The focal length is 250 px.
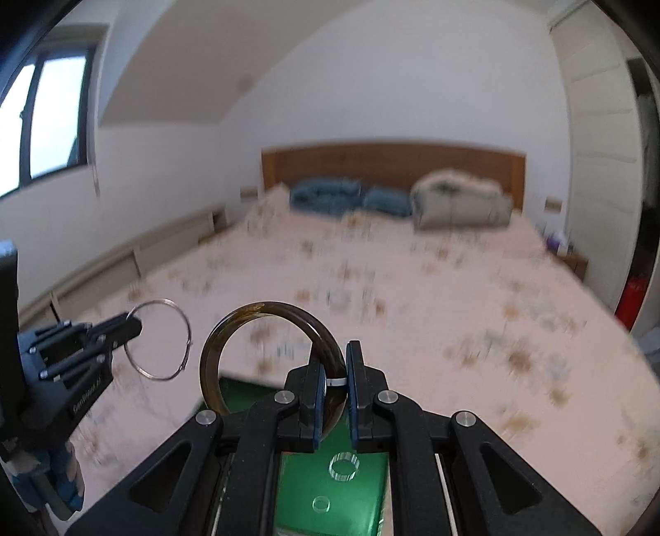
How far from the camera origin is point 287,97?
1.469 meters

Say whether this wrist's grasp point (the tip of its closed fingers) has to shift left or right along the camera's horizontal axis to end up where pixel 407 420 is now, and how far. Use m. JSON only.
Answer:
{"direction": "right", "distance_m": 0.020}

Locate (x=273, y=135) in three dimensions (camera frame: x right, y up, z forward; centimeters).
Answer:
(-46.1, 107.7, 162.1)

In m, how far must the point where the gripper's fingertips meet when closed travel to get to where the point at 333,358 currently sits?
0.017

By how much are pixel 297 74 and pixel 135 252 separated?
5.349 ft

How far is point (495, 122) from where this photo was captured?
1.182 metres

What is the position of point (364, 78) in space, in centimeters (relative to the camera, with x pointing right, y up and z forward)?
(18.8, 135.4, 129.7)

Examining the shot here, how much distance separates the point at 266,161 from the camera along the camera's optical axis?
5.501 ft

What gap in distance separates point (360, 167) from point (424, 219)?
662 mm

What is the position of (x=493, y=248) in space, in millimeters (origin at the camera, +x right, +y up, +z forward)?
(689, 143, 956)

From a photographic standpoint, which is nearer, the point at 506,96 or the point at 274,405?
the point at 274,405

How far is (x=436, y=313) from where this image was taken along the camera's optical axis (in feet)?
1.894

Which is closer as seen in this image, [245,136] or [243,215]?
[245,136]

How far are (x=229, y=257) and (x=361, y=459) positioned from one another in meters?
0.950

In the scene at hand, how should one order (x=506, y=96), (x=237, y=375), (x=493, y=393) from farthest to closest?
(x=506, y=96)
(x=237, y=375)
(x=493, y=393)

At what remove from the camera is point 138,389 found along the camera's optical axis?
37.4 centimetres

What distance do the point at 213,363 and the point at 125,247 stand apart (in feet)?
5.132

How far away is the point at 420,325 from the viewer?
1.779 ft

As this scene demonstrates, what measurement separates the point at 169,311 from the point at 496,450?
80.4cm

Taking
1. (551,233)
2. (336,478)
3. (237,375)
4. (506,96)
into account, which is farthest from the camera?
(551,233)

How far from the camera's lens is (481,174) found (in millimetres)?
1329

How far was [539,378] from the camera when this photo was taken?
0.341m

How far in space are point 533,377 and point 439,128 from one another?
1.546 meters

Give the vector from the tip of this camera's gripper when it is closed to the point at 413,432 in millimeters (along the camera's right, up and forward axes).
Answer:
(21, -6, -68)

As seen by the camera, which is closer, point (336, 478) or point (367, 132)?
point (336, 478)

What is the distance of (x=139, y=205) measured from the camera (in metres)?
1.163

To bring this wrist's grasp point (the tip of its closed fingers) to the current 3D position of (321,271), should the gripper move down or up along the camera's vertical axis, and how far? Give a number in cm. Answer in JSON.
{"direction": "up", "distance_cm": 7.0}
